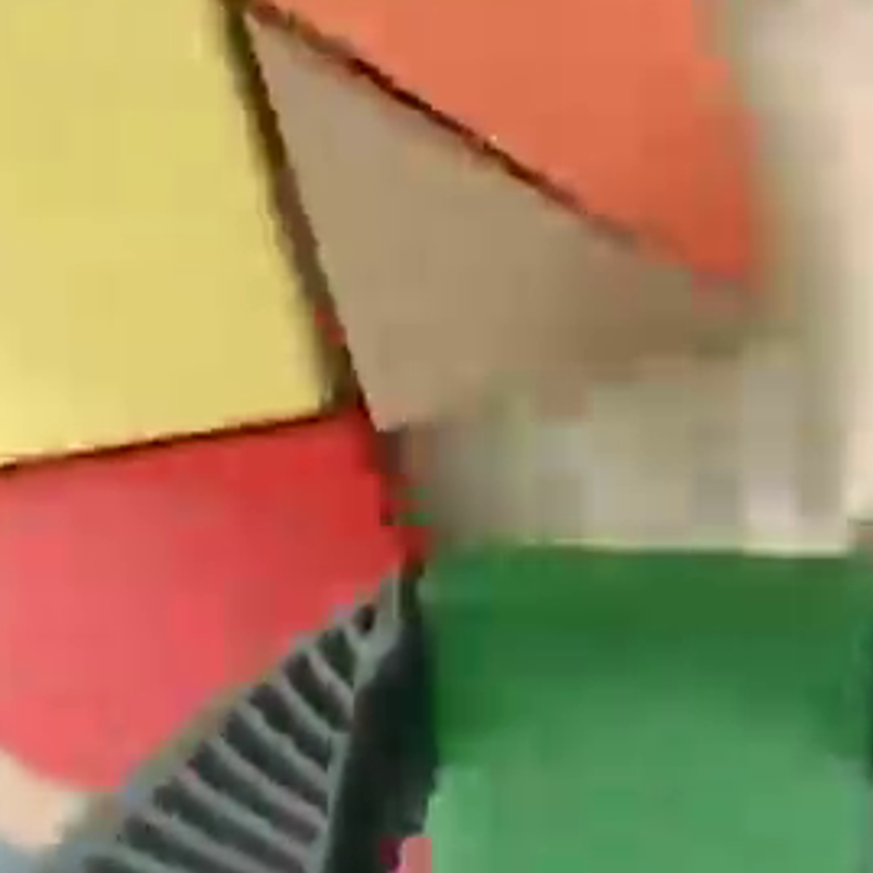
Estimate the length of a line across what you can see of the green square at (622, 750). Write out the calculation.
Physical size ≈ 3.6 cm
Edge pixels: (439, 747), (870, 756)
Size in the image = √((870 − 439)² + (756 − 747)²) = 431 px
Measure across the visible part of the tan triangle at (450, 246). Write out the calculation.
Physical size ≈ 2.2 cm
Edge pixels: (364, 392), (498, 166)
Size in the image = √((498 − 364)² + (392 − 166)²) = 263 px
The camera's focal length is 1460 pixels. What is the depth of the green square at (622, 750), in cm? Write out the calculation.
Depth = focal length × physical size / size in the image = 1460 × 3.6 / 431 = 12.2 cm
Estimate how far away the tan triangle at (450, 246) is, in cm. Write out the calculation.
Depth = focal length × physical size / size in the image = 1460 × 2.2 / 263 = 12.2 cm
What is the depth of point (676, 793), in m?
0.123
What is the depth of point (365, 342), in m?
0.120
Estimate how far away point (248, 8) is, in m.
0.109
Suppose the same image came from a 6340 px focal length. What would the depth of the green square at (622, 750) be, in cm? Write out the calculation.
Depth = focal length × physical size / size in the image = 6340 × 3.6 / 431 = 53.0 cm
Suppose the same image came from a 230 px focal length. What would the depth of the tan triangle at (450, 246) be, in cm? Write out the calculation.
Depth = focal length × physical size / size in the image = 230 × 2.2 / 263 = 1.9 cm
